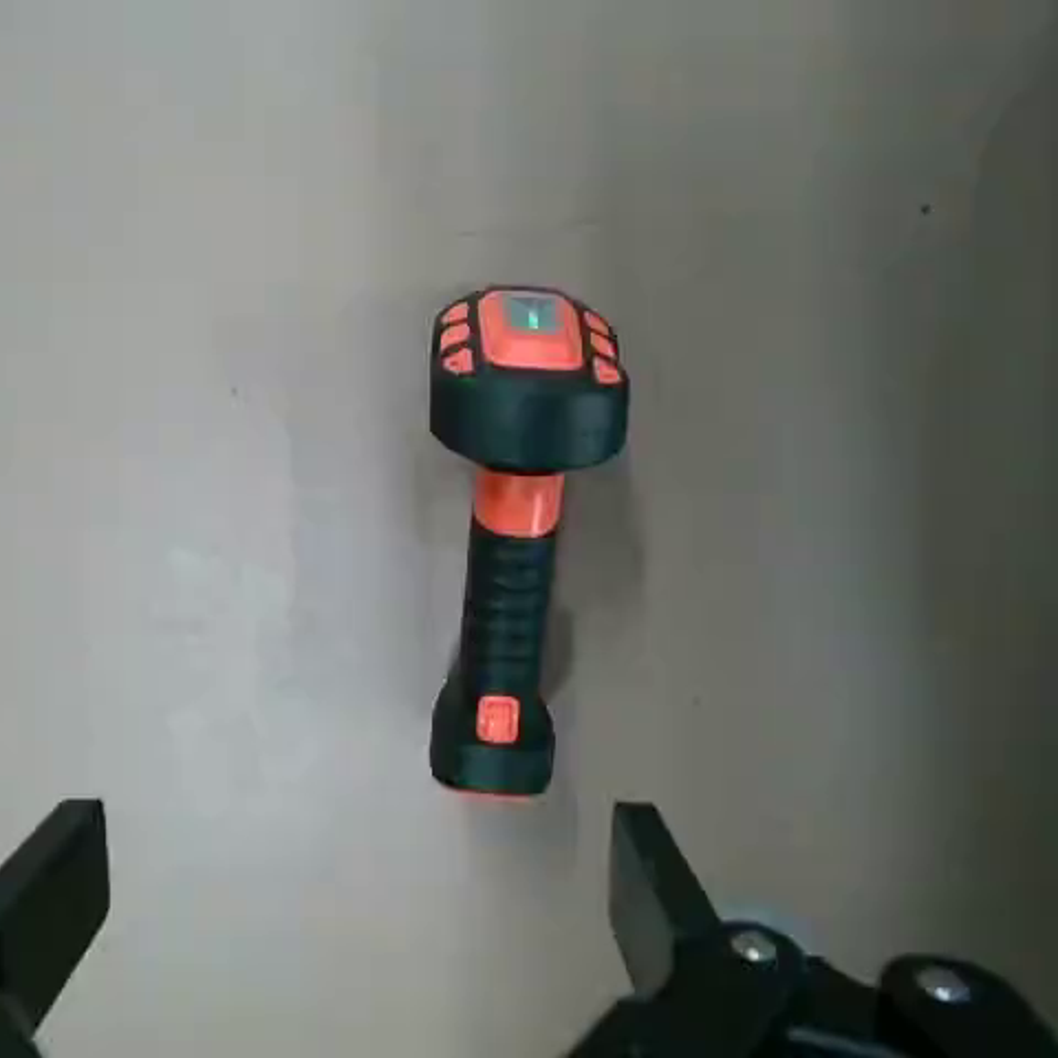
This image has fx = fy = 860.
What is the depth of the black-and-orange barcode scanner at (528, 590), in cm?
33.7
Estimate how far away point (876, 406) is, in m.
0.371
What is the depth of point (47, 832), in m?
0.128
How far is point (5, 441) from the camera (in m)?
0.384
